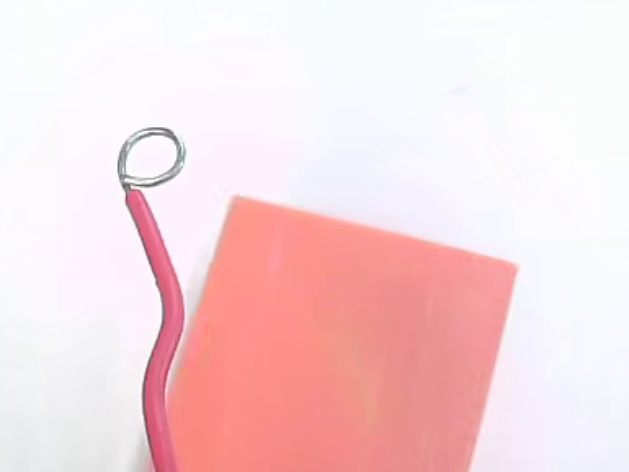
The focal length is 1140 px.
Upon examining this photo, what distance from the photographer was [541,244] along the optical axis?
0.230 metres

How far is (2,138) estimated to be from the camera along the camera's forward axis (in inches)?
9.35

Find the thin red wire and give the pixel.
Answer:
(159,340)

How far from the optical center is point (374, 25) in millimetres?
246

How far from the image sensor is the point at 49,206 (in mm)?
232

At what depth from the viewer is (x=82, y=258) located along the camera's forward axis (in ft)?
0.749

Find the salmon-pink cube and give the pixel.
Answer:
(339, 373)

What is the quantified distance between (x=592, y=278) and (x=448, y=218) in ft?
0.107

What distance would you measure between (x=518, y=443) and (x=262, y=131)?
84mm

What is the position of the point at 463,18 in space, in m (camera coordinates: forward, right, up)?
(0.247, 0.033, 0.049)

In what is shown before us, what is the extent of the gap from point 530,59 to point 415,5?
28mm

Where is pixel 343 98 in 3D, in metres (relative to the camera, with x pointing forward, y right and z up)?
(0.240, 0.006, 0.029)

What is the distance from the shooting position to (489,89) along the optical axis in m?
0.241

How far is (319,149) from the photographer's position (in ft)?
0.776

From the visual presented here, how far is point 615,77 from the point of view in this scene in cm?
24.3

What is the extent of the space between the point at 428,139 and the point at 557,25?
43 mm

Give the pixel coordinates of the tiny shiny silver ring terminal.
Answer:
(152, 155)

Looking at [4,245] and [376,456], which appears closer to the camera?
[376,456]

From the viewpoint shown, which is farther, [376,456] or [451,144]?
[451,144]

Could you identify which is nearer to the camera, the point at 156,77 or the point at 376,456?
the point at 376,456
